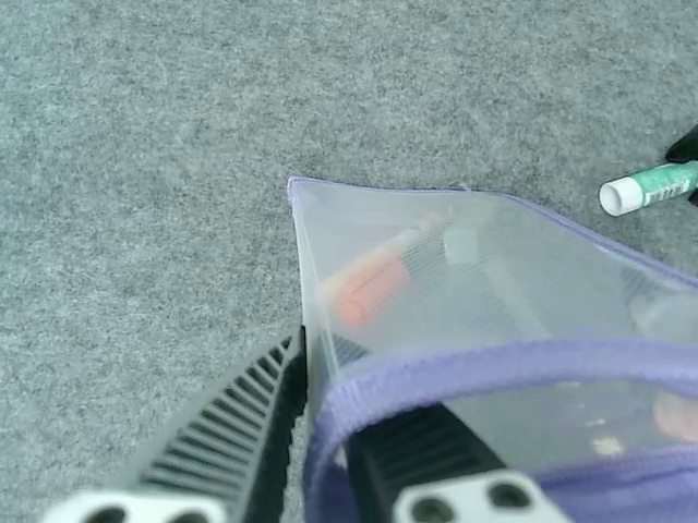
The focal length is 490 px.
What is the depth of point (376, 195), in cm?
28.2
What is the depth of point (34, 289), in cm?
27.5
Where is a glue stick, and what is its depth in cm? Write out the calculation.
Position in the image: (636, 191)
Edge pixels: (645, 171), (655, 202)
Apparent span = √((655 - 645)² + (202 - 171)²) = 33 px
Actual span ≈ 1.9 cm
Distance from the camera = focal length · actual span / apparent span = 490 · 1.9 / 33 = 28.2 cm
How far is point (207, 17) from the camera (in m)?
0.317
